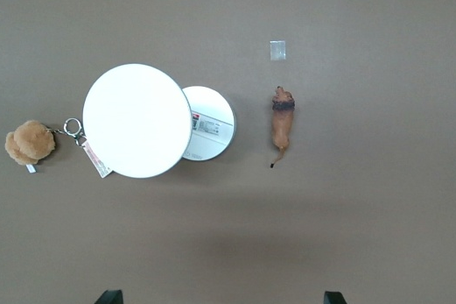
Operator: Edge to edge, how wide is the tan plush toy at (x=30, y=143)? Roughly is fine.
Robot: Something like 0.07 m.
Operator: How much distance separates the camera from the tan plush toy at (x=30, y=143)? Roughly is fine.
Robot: Depth: 0.55 m.
